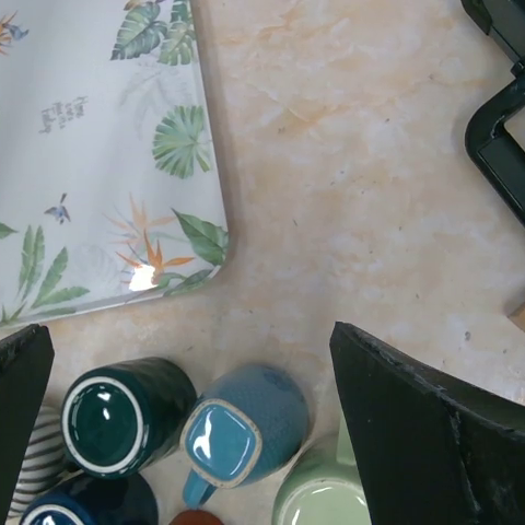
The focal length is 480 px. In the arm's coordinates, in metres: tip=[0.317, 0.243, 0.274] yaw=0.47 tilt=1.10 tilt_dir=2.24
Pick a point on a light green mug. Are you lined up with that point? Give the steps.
Light green mug: pixel (319, 497)
Going straight down, the gripper lands at: (308, 347)
Error right in the image ~ 0.016 m
Error up in the image ~ -0.092 m
Image right, in the arm's axes = (cos(yaw), sin(yaw)) = (cos(0.47), sin(0.47)) = (0.892, 0.453)
Image up, in the arm's axes = (-sin(yaw), cos(yaw)) = (-0.453, 0.892)
Move = error right * image right + error up * image up = 0.016 * (0.892, 0.453) + (-0.092) * (-0.453, 0.892) = (0.056, -0.075) m
Target = tip + move = (0.317, 0.243) + (0.056, -0.075) = (0.373, 0.168) m
Length of the move = sqrt(0.056**2 + (-0.075)**2) = 0.094 m
Lined up (within 0.02 m)? 0.094 >= 0.02, so no
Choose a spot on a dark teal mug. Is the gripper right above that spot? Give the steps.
Dark teal mug: pixel (129, 399)
Going straight down, the gripper lands at: (308, 347)
Error right in the image ~ -0.118 m
Error up in the image ~ -0.039 m
Image right, in the arm's axes = (cos(yaw), sin(yaw)) = (cos(0.47), sin(0.47)) = (0.892, 0.453)
Image up, in the arm's axes = (-sin(yaw), cos(yaw)) = (-0.453, 0.892)
Move = error right * image right + error up * image up = -0.118 * (0.892, 0.453) + (-0.039) * (-0.453, 0.892) = (-0.088, -0.088) m
Target = tip + move = (0.317, 0.243) + (-0.088, -0.088) = (0.229, 0.155) m
Length of the move = sqrt((-0.088)**2 + (-0.088)**2) = 0.124 m
Lined up (within 0.02 m)? 0.124 >= 0.02, so no
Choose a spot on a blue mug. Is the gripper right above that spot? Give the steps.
Blue mug: pixel (245, 431)
Going straight down, the gripper lands at: (308, 347)
Error right in the image ~ -0.026 m
Error up in the image ~ -0.053 m
Image right, in the arm's axes = (cos(yaw), sin(yaw)) = (cos(0.47), sin(0.47)) = (0.892, 0.453)
Image up, in the arm's axes = (-sin(yaw), cos(yaw)) = (-0.453, 0.892)
Move = error right * image right + error up * image up = -0.026 * (0.892, 0.453) + (-0.053) * (-0.453, 0.892) = (0.001, -0.059) m
Target = tip + move = (0.317, 0.243) + (0.001, -0.059) = (0.318, 0.184) m
Length of the move = sqrt(0.001**2 + (-0.059)**2) = 0.059 m
Lined up (within 0.02 m)? 0.059 >= 0.02, so no
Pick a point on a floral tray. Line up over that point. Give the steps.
Floral tray: pixel (91, 229)
Going straight down, the gripper lands at: (308, 347)
Error right in the image ~ -0.206 m
Error up in the image ~ 0.116 m
Image right, in the arm's axes = (cos(yaw), sin(yaw)) = (cos(0.47), sin(0.47)) = (0.892, 0.453)
Image up, in the arm's axes = (-sin(yaw), cos(yaw)) = (-0.453, 0.892)
Move = error right * image right + error up * image up = -0.206 * (0.892, 0.453) + 0.116 * (-0.453, 0.892) = (-0.236, 0.010) m
Target = tip + move = (0.317, 0.243) + (-0.236, 0.010) = (0.081, 0.253) m
Length of the move = sqrt((-0.236)**2 + 0.010**2) = 0.236 m
Lined up to begin with (within 0.02 m)? 0.236 >= 0.02, so no
